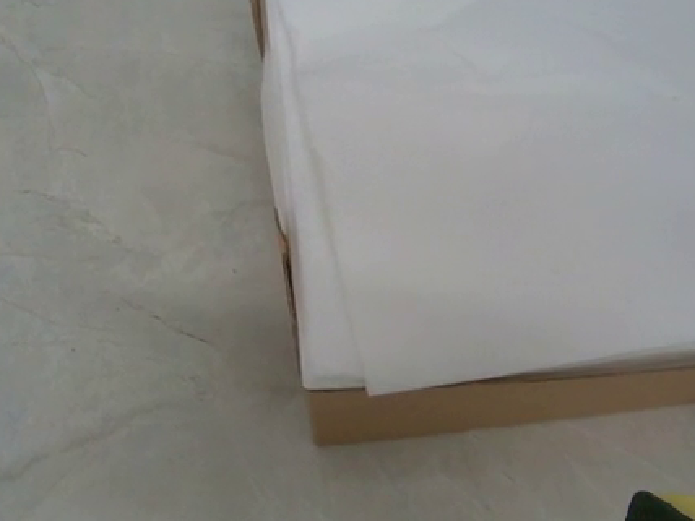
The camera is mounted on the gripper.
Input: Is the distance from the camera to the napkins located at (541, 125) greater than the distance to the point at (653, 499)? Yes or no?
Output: Yes
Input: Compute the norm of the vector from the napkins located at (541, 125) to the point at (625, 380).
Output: Just about 7.8 centimeters.
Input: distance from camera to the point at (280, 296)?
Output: 23.9 centimeters or so.
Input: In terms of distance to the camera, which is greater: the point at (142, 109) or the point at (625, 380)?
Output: That would be the point at (142, 109).
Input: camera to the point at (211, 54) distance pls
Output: Approximately 30.3 centimeters.
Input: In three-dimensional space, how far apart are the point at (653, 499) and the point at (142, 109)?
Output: About 26.0 centimeters apart.
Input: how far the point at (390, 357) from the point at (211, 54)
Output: My estimate is 20.1 centimeters.
